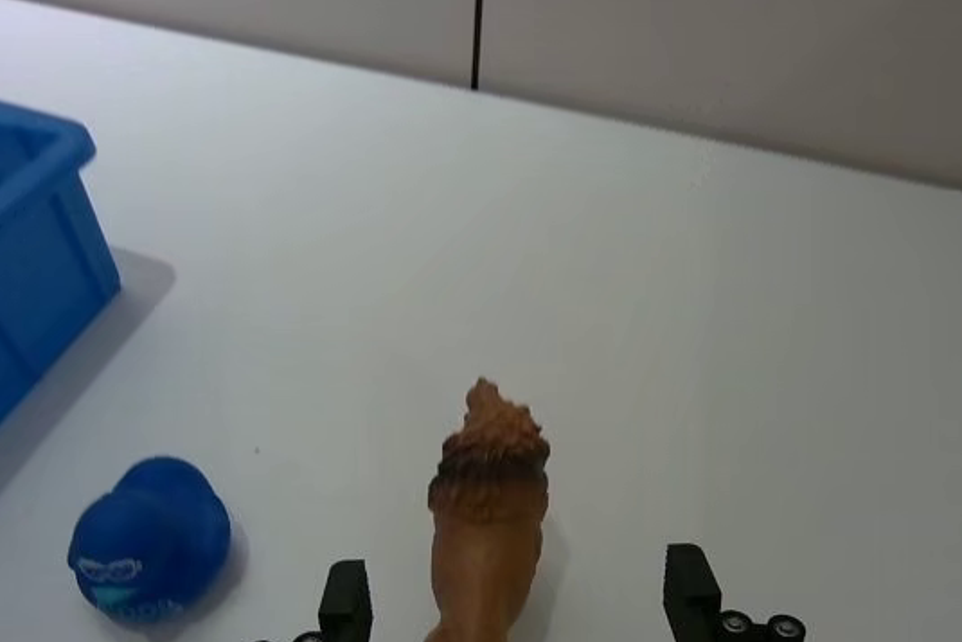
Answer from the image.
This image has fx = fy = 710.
Q: To grasp the blue doll at 150,540, what opening width is needed, in mm? Roughly is fine. Digits only.
A: 46
Q: Guess how far the blue doll at 150,540 is from the lens. Report lengths in mm. Roughly is fine. Digits only.
A: 193
Q: What is the direct line distance between the blue doll at 150,540 and the lion doll at 486,543, in mm? Roughly is fine. Digits only.
A: 93
